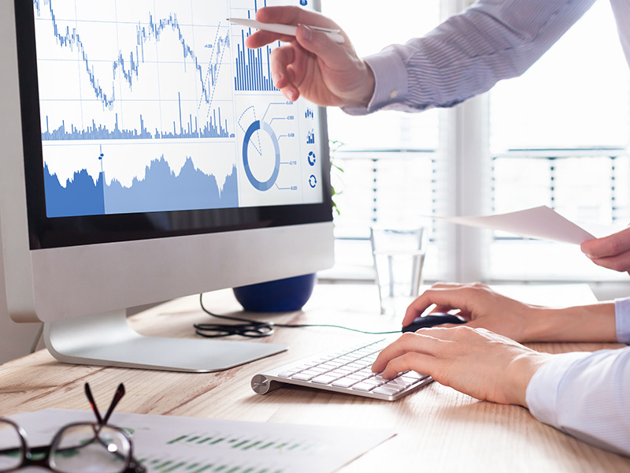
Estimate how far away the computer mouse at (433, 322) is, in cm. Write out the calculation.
Edge pixels: (401, 329), (464, 319)
Physical size ≈ 9.5 cm
Size in the image = √((464 − 401)² + (329 − 319)²) = 64 px
Focal length ≈ 660 px
Distance from the camera = focal length × physical size / size in the image = 660 × 9.5 / 64 = 98.0 cm
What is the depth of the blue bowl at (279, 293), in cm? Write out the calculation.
Edge pixels: (234, 296), (315, 281)
Physical size ≈ 16.9 cm
Size in the image = √((315 − 234)² + (296 − 281)²) = 82 px
Distance from the camera = focal length × physical size / size in the image = 660 × 16.9 / 82 = 136.0 cm
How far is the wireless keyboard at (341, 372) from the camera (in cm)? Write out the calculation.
Edge pixels: (250, 385), (432, 380)
Physical size ≈ 20.3 cm
Size in the image = √((432 − 250)² + (385 − 380)²) = 182 px
Distance from the camera = focal length × physical size / size in the image = 660 × 20.3 / 182 = 73.6 cm
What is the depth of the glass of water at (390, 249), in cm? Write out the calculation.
Edge pixels: (383, 227), (383, 314)
Physical size ≈ 17.7 cm
Size in the image = 314 − 227 = 87 px
Distance from the camera = focal length × physical size / size in the image = 660 × 17.7 / 87 = 134.3 cm
